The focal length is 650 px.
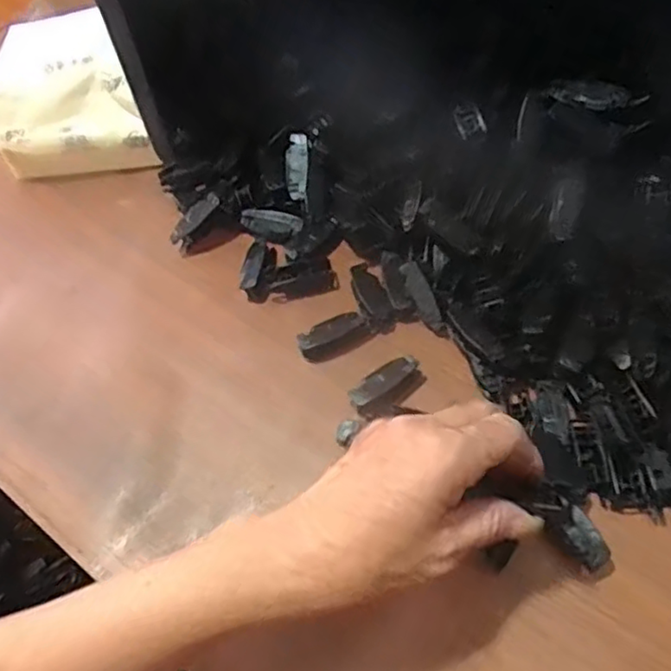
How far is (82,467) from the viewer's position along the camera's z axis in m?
0.410

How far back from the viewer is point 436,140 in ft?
1.460

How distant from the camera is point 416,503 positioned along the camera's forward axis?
268 millimetres

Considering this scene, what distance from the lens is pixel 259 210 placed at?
495mm

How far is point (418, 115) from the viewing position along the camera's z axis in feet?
1.470

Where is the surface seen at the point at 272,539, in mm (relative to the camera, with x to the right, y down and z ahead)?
(-26, 85, 270)

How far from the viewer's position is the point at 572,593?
1.143ft

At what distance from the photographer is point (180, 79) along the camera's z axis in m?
0.479

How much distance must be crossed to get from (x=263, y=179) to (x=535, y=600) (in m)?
0.336

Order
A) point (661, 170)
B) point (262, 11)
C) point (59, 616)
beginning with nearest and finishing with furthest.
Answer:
point (59, 616)
point (661, 170)
point (262, 11)

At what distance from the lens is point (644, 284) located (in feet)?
1.305

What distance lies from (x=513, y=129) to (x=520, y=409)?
183mm

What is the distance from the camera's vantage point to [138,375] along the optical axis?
44.9 cm

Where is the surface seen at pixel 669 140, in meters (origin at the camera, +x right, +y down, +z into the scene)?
(0.223, -0.130, 0.435)

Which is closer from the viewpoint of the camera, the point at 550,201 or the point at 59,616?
the point at 59,616

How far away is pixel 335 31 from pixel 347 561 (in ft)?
1.308

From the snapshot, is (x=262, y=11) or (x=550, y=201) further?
(x=262, y=11)

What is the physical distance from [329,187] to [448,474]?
0.276m

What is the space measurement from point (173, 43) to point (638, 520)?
432 mm

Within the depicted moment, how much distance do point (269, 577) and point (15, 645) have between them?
106mm

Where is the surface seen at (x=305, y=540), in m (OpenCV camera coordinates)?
(-0.012, 0.084, 0.267)

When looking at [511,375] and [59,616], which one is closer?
[59,616]

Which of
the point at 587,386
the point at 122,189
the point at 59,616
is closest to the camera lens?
the point at 59,616
